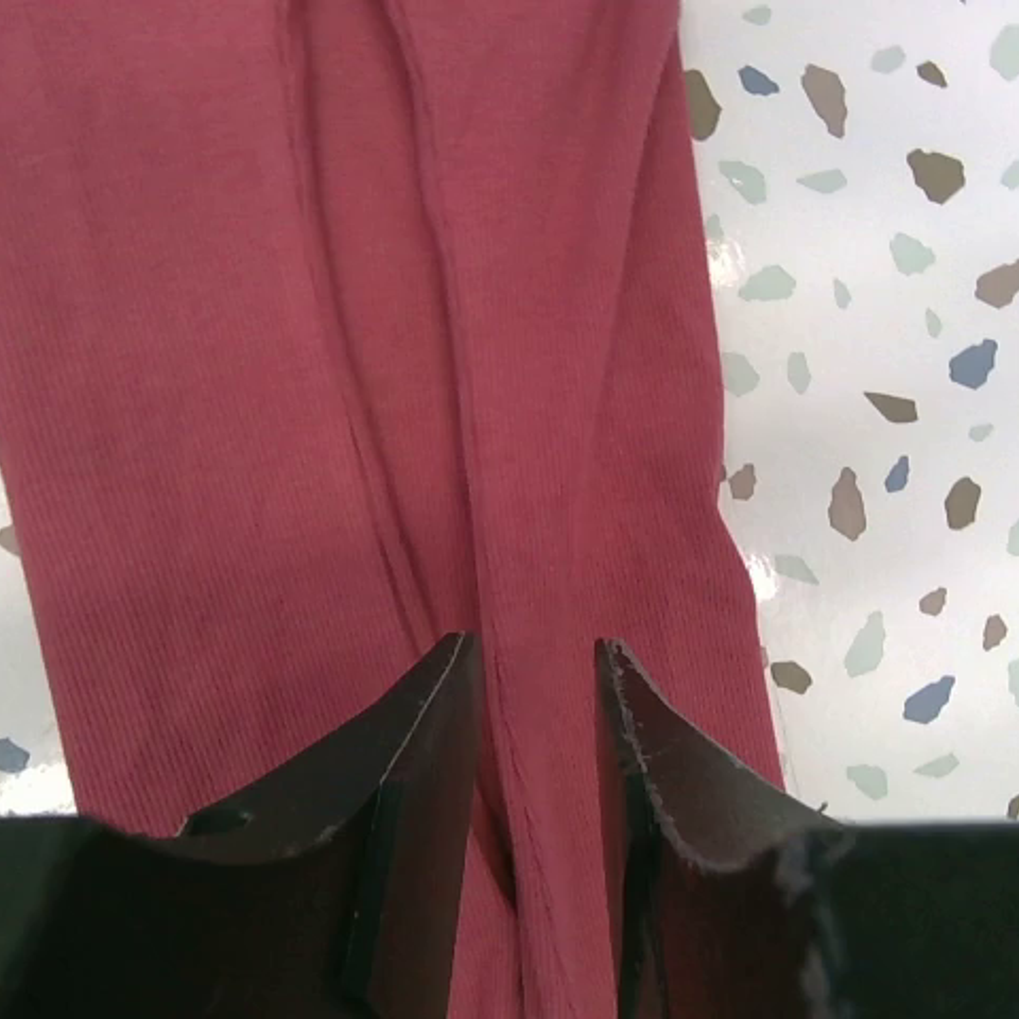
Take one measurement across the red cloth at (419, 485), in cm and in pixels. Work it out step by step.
Actual size ≈ 16.9 cm
Endpoints: (19, 540), (719, 445)
Apparent size = √((719 − 19)² + (540 − 445)²) = 706 px
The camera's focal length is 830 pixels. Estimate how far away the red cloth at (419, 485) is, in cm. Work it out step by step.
Depth = focal length × actual size ÷ apparent size = 830 × 16.9 ÷ 706 = 19.9 cm
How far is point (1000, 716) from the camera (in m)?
0.258
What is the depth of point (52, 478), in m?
0.184
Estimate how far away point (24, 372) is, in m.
0.181
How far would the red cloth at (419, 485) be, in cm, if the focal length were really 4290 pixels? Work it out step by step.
Depth = focal length × actual size ÷ apparent size = 4290 × 16.9 ÷ 706 = 102.7 cm
